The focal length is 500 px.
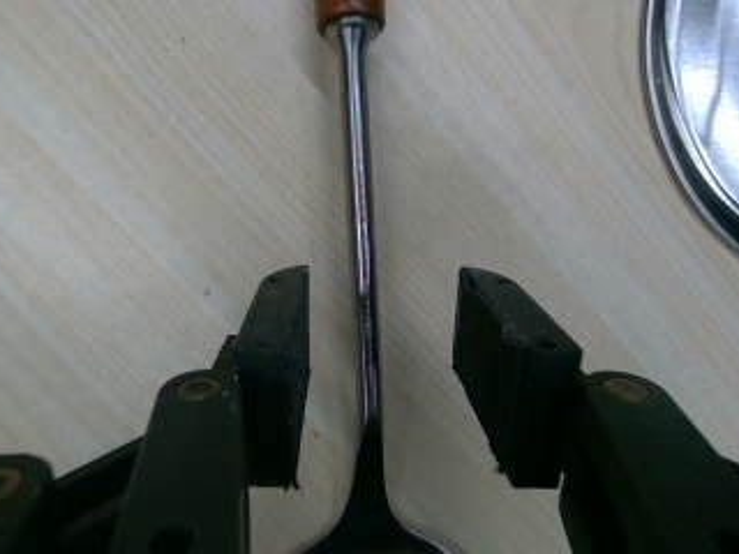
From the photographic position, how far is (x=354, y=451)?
0.464 ft

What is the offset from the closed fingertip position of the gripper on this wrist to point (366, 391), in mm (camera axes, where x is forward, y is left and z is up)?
(23, 3, -22)

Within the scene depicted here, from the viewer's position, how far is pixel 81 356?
0.417ft

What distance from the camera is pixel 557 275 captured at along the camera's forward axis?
15.1cm

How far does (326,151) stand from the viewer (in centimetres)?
13.7

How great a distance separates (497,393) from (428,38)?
103 millimetres

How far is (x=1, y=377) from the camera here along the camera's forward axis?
0.12 meters

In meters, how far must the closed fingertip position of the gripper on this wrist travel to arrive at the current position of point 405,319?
0.03

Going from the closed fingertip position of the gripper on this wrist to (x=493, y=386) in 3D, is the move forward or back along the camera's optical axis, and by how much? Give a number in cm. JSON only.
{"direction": "back", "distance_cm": 2.7}

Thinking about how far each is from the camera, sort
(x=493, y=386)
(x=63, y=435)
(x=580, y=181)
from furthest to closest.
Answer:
(x=580, y=181) > (x=63, y=435) > (x=493, y=386)

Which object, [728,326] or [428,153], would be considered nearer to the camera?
[428,153]

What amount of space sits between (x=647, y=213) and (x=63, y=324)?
6.67 inches

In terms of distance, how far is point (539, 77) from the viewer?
147 millimetres

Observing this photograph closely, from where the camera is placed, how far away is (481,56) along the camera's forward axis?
0.472 ft

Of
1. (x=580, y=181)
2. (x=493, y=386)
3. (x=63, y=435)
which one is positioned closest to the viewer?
(x=493, y=386)

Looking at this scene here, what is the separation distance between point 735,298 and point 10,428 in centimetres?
21.4

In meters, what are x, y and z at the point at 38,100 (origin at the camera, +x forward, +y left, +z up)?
(0.123, 0.085, 0.045)

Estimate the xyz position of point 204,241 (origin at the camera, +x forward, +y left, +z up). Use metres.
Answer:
(0.132, 0.044, 0.010)

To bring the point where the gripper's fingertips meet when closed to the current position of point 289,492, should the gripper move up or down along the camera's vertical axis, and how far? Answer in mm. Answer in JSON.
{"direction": "down", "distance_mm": 52}

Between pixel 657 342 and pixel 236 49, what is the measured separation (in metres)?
0.15

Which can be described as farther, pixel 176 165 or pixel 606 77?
pixel 606 77

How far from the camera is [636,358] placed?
15.7 cm

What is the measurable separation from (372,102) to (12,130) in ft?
0.31

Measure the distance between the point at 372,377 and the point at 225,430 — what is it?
0.253ft

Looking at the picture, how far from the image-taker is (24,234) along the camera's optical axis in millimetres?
123

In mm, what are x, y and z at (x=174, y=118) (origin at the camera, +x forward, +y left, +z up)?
(129, 51, 42)

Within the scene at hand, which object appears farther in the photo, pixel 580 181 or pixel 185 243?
pixel 580 181
